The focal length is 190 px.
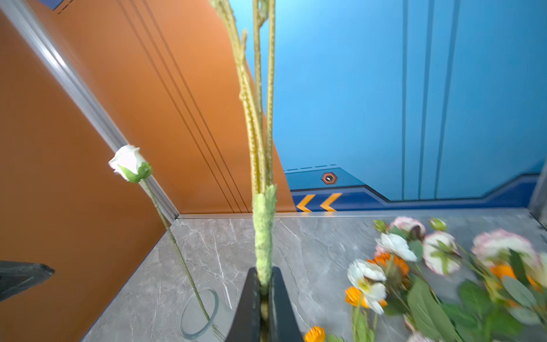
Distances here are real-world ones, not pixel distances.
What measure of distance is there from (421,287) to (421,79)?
376mm

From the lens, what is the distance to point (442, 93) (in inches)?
15.99

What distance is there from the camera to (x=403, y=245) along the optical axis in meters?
0.39

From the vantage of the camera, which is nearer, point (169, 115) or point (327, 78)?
point (327, 78)

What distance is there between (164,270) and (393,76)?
2.791 feet

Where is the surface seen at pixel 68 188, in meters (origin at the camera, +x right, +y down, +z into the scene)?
(-0.666, 0.054, 0.605)

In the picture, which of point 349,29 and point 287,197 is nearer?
point 349,29

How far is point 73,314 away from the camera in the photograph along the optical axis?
0.60 m

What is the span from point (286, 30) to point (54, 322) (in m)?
0.98

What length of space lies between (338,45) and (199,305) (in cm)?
53.1

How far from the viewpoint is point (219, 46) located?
0.46 metres

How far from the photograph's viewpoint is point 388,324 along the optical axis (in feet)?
1.27

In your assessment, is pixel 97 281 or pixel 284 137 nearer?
pixel 284 137

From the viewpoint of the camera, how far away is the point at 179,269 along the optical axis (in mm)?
651

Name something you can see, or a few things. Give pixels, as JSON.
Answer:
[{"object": "clear glass vase", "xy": [200, 313]}]

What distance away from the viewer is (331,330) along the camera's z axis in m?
0.41

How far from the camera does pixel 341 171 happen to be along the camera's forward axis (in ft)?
1.88

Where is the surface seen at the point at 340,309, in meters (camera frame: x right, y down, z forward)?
(0.142, 0.276, 0.428)
